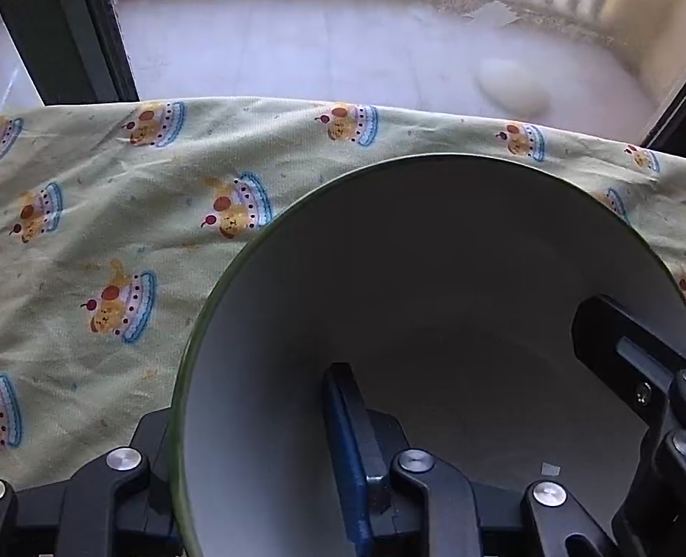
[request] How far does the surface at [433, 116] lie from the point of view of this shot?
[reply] The depth is 26.9 cm.
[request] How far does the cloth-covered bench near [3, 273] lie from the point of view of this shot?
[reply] The depth is 19.1 cm.
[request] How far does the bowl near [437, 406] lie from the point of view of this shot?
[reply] The depth is 12.4 cm.
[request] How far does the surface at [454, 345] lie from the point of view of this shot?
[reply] The depth is 12.5 cm.
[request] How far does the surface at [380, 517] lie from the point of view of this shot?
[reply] The depth is 7.3 cm.
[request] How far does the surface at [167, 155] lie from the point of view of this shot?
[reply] The depth is 22.9 cm.
